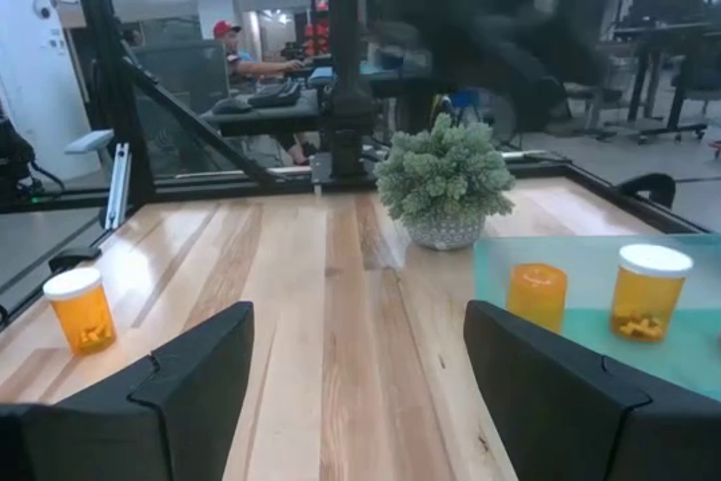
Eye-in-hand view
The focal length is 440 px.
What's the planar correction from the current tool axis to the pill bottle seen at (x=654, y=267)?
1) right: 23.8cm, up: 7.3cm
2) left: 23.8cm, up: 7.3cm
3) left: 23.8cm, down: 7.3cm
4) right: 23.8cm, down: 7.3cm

4)

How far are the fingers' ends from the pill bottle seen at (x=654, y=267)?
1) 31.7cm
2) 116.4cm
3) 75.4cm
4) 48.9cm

1)

